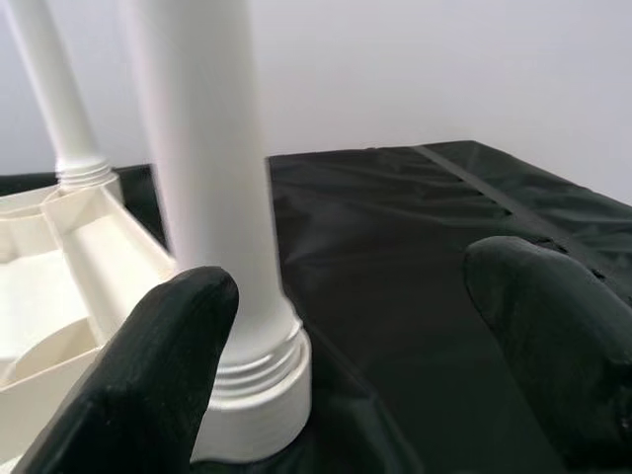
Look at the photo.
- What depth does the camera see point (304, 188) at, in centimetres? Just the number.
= 41.4
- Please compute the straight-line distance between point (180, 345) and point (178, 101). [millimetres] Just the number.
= 77
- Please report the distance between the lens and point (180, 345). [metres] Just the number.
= 0.069
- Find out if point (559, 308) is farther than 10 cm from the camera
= no
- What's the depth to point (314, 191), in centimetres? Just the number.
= 40.9
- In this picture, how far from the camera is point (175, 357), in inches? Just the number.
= 2.6
